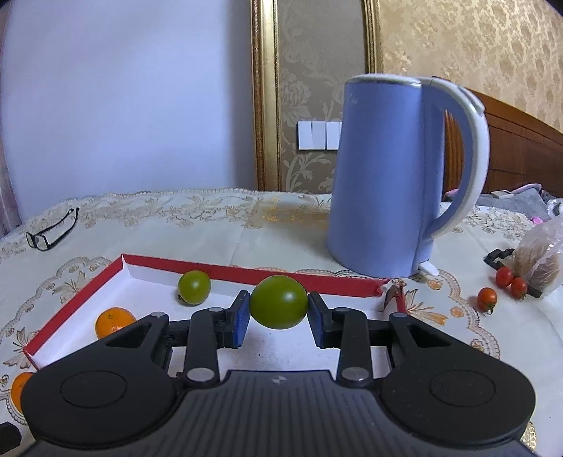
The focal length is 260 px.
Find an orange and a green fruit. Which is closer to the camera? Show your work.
Orange: pixel (112, 319), depth: about 18.9 cm
Green fruit: pixel (278, 300), depth: about 12.8 cm
Compare the depths: 12.8 < 18.9
Closer to the camera: green fruit
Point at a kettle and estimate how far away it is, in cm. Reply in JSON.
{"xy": [386, 223], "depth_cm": 27.1}
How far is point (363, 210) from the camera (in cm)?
28.1
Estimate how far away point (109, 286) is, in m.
0.27
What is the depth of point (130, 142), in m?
0.81
